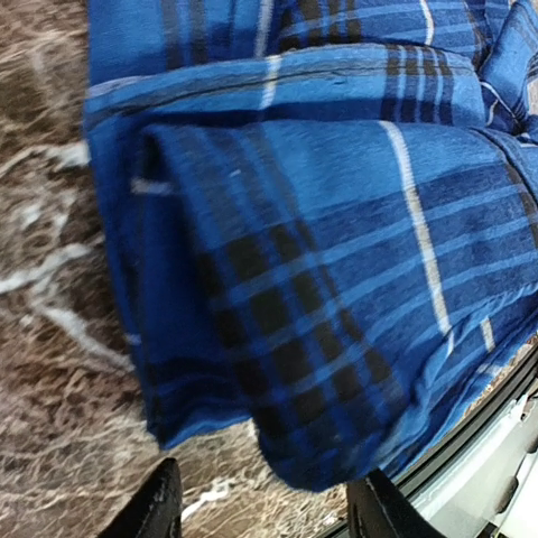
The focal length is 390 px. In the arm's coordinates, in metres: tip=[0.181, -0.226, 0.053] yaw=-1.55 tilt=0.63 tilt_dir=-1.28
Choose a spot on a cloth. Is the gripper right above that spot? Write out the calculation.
Cloth: pixel (332, 185)
Spot straight below the gripper: (221, 430)
Offset right in the picture: about 0.020 m
Offset up in the picture: about 0.072 m
Picture right, in the arm's axes = (cos(yaw), sin(yaw)) = (cos(-1.55), sin(-1.55)) = (0.021, -1.000)
Picture up, in the arm's axes = (-sin(yaw), cos(yaw)) = (1.000, 0.021)
Move = offset right * picture right + offset up * picture up = 0.020 * (0.021, -1.000) + 0.072 * (1.000, 0.021) = (0.072, -0.018) m
New position = tip + move = (0.181, -0.226) + (0.072, -0.018) = (0.253, -0.244) m
Length of the move = sqrt(0.072^2 + (-0.018)^2) = 0.074 m
Lined up (within 0.02 m)? 0.074 >= 0.02, so no
